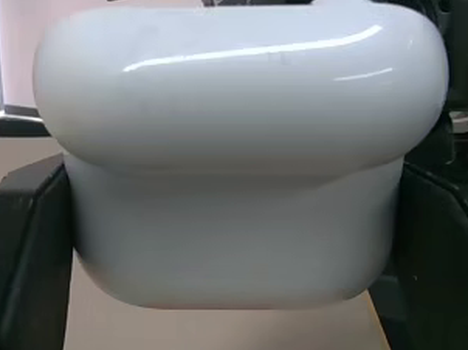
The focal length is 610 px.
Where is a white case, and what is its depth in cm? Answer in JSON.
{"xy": [239, 157], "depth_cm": 7.8}
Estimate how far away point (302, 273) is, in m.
0.091
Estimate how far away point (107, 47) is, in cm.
7.7
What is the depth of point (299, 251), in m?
0.090
